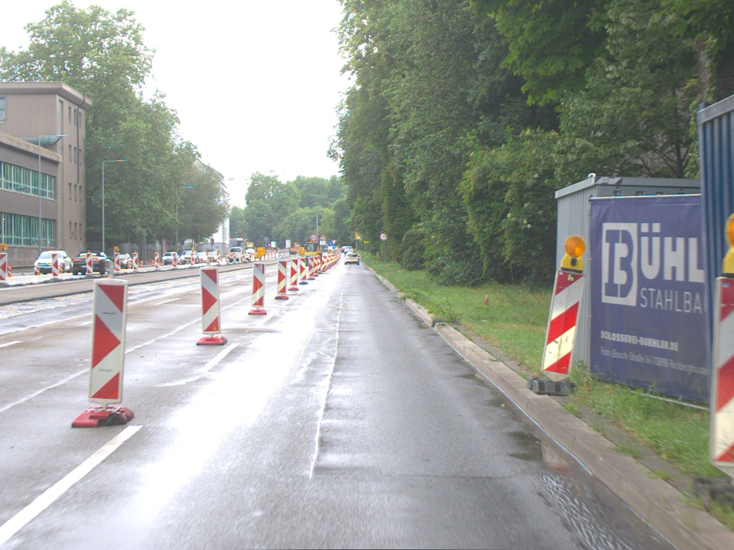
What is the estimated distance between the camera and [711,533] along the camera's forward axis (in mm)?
7929

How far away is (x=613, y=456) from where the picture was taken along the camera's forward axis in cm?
1078

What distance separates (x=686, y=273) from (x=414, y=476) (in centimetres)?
409

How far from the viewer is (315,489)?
10074mm

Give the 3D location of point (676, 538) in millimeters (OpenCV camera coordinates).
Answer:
(1628, 1377, 8264)

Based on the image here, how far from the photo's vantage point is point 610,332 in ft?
50.0

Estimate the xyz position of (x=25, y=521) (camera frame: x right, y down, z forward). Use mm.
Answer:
(-1890, 1358, 8691)

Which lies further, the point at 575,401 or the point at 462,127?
the point at 462,127

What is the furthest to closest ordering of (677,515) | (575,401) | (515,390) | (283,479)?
(515,390), (575,401), (283,479), (677,515)

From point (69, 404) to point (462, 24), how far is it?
4546 centimetres

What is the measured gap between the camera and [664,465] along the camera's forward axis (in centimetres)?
1043

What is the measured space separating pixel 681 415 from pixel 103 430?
4877 mm

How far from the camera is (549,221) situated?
4359 centimetres

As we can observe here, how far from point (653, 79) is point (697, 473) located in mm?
13967

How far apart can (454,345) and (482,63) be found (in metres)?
31.4

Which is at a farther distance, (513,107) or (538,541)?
(513,107)

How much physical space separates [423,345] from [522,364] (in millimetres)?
5728

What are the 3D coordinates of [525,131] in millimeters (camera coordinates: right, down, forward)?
(4631, -4153, 45881)

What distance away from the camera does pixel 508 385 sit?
58.3ft

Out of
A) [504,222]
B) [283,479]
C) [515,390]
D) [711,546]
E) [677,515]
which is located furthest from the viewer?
[504,222]

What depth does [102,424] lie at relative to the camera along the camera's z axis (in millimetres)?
13360

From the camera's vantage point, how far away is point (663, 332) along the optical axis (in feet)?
46.3

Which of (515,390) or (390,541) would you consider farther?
(515,390)
